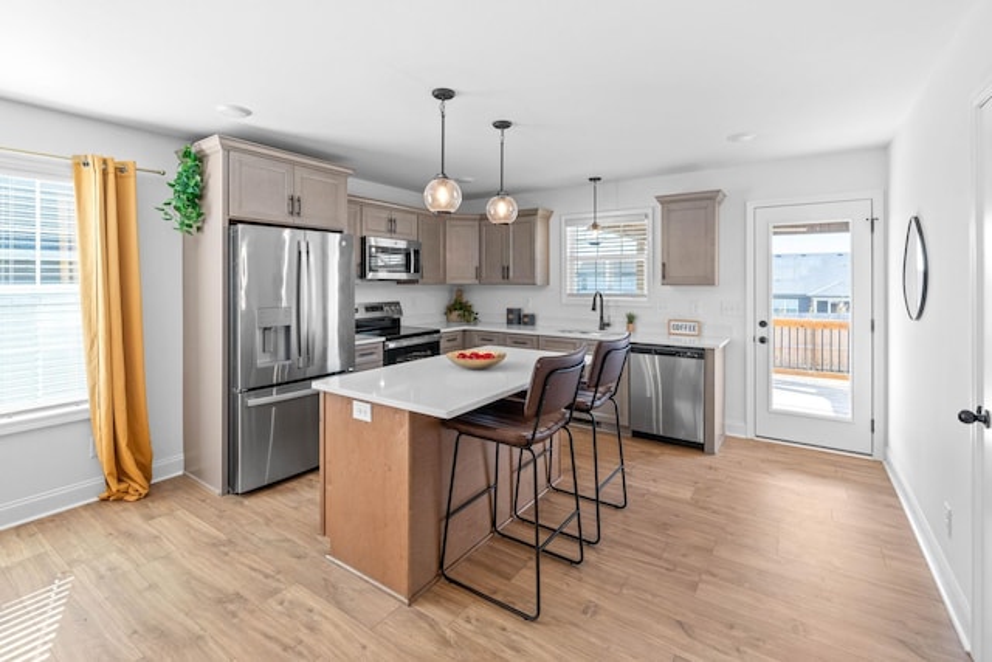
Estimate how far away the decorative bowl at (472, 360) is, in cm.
279.1
